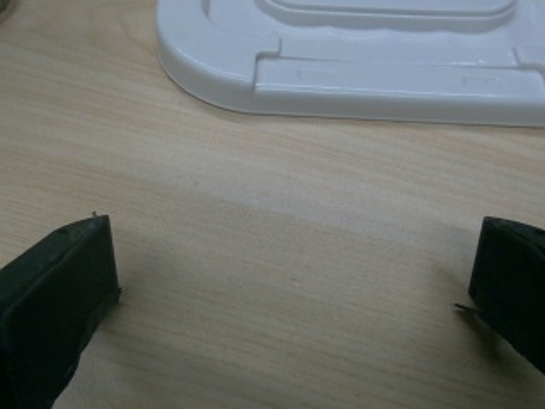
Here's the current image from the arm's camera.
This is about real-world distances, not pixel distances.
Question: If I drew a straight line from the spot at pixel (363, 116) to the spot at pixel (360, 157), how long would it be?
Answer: 15 millimeters

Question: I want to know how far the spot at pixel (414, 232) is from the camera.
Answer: 105 millimeters

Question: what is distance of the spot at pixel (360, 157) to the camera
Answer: 117 millimeters

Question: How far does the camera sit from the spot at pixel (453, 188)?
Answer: 113 millimeters

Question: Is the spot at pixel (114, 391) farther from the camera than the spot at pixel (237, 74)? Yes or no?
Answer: No

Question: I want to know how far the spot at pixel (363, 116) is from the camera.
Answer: 122 millimeters

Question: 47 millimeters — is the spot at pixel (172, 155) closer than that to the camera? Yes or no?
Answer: No

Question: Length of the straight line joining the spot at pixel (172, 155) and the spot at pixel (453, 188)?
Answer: 86 millimeters

